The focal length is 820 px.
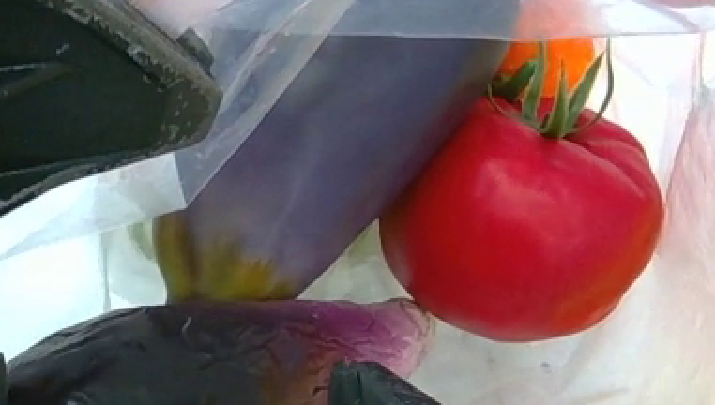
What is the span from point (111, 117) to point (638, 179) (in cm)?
17.3

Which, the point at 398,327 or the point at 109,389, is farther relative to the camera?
the point at 398,327

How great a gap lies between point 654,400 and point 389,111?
19.5cm

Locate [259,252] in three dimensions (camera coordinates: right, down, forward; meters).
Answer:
(-0.024, 0.012, 0.201)

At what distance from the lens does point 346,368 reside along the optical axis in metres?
0.139

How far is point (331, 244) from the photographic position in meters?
0.213

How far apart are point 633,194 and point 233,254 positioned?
0.368ft

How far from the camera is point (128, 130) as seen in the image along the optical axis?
117 mm

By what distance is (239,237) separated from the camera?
198mm

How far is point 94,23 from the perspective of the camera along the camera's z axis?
97 millimetres

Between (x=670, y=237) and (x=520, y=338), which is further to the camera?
(x=670, y=237)

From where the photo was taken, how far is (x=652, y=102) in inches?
14.60

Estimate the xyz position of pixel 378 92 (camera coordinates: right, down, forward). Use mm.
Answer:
(4, -26, 202)

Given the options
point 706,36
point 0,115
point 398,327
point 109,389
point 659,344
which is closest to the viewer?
point 0,115

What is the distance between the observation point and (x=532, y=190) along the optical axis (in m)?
0.232

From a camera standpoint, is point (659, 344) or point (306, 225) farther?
point (659, 344)

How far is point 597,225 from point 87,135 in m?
0.159

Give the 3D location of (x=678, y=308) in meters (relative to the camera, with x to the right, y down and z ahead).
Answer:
(0.122, 0.042, 0.347)

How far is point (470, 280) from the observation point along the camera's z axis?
23.9 centimetres

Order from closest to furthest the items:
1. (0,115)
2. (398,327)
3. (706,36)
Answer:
(0,115)
(398,327)
(706,36)

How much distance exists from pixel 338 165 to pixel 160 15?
0.282 ft

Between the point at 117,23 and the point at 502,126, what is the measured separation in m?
0.151

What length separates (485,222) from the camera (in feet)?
0.764
